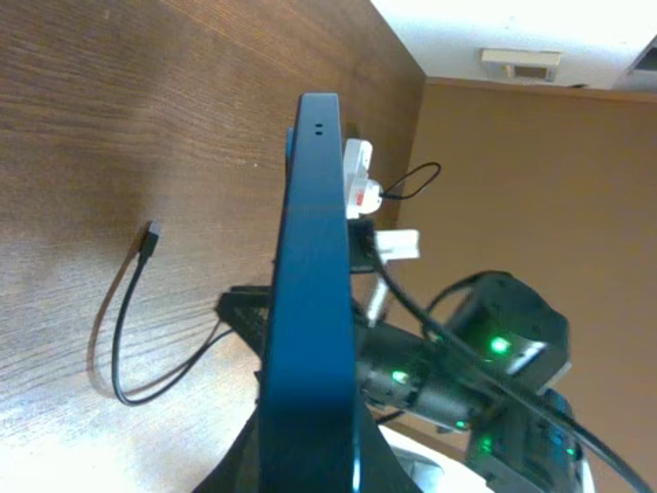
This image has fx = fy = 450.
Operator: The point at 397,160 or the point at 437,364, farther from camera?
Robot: Of the point at 397,160 and the point at 437,364, the one with the larger depth is the point at 397,160.
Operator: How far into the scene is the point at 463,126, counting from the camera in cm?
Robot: The image puts the point at 463,126 at a depth of 99.2 centimeters.
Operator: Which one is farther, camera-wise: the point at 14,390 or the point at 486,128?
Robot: Between the point at 486,128 and the point at 14,390, the one that lies farther from the camera is the point at 486,128.
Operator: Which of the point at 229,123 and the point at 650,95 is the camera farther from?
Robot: Comparing the point at 650,95 and the point at 229,123, the more distant object is the point at 650,95.
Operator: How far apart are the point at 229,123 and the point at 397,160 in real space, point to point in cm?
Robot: Taking depth into account, the point at 229,123 and the point at 397,160 are 59.2 centimeters apart.
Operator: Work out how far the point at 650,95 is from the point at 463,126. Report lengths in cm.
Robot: The point at 650,95 and the point at 463,126 are 34.7 centimeters apart.
